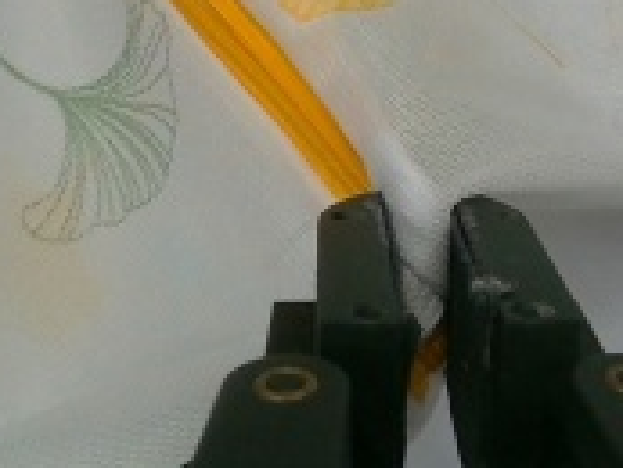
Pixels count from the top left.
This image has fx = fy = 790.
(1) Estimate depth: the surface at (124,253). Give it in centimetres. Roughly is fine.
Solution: 18
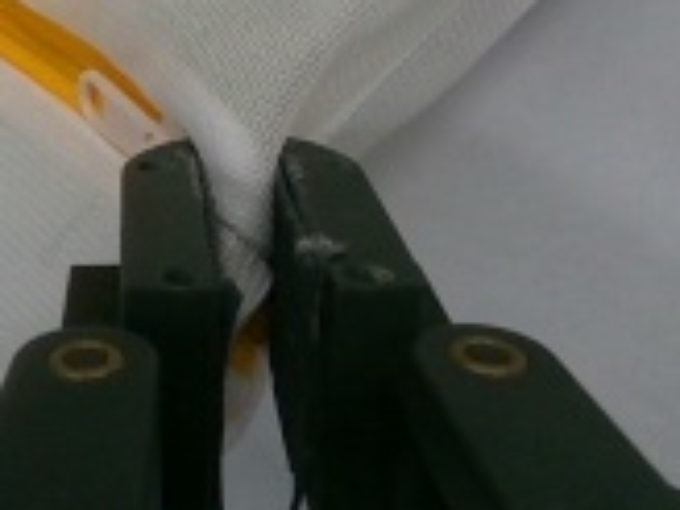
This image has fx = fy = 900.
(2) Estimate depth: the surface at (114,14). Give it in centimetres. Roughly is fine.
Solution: 13
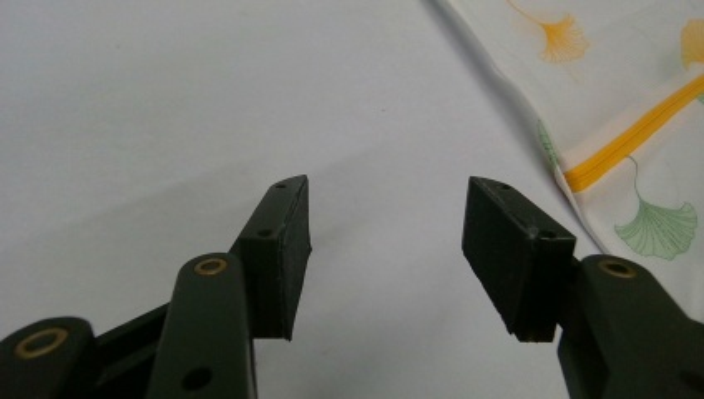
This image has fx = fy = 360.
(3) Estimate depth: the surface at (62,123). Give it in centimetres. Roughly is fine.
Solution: 14
